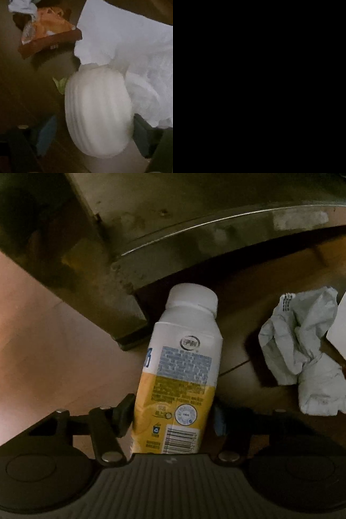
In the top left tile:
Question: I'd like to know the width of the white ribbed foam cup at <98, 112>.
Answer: 4.5 centimeters

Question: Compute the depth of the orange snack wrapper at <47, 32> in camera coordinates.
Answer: 16.2 centimeters

